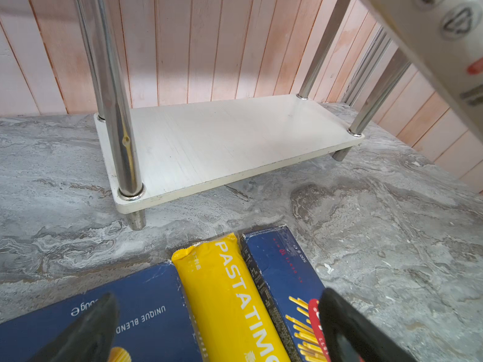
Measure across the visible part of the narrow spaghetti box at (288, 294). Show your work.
Physical size ≈ 6.9 cm
Endpoints: (265, 305), (320, 280)
Size in the image = √((320 - 265)² + (305 - 280)²) = 60 px
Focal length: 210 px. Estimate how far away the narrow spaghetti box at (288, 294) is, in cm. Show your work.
Distance from the camera = focal length · physical size / size in the image = 210 · 6.9 / 60 = 24.1 cm
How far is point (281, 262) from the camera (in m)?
0.243
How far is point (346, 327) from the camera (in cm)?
7.6
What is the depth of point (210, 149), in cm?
32.3
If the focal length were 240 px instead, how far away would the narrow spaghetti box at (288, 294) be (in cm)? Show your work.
Distance from the camera = focal length · physical size / size in the image = 240 · 6.9 / 60 = 27.6 cm
